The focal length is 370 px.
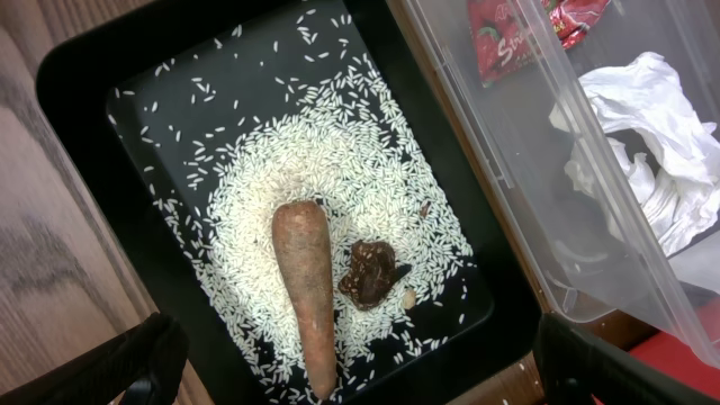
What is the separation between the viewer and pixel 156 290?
19.7cm

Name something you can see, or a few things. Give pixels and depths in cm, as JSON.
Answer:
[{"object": "carrot stick", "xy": [307, 282], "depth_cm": 21.0}, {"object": "black tray", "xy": [78, 79], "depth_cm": 20.0}]

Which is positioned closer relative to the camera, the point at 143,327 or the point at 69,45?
the point at 143,327

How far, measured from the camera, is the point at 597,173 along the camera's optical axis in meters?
0.16

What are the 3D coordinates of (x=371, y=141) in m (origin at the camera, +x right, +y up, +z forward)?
(0.007, 0.041, 0.241)

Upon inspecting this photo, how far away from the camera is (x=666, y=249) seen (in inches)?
9.31

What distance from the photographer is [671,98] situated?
0.767 feet

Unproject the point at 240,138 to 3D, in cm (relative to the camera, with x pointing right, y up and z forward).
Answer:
(-7.6, 4.1, 23.1)

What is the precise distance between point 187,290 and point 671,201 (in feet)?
1.03

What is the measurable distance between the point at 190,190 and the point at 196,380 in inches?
4.85

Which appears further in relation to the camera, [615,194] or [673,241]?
[673,241]

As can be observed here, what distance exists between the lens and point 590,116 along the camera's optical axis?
15.0cm

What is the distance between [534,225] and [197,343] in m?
0.23

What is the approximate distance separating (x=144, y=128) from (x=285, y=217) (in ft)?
0.36

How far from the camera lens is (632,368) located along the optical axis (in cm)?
6.4

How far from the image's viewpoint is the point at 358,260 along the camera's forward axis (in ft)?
0.75

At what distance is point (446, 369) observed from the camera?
233 mm

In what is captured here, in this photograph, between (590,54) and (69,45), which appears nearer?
(69,45)
